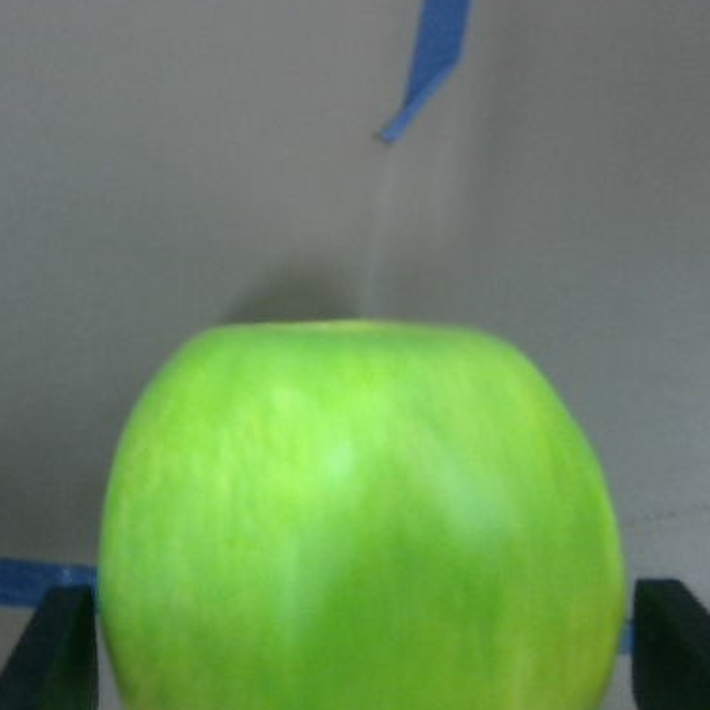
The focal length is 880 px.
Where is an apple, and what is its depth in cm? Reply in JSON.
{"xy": [357, 538], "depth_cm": 13.1}
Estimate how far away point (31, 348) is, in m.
0.17
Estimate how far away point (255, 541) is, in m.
0.13
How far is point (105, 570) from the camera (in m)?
0.15
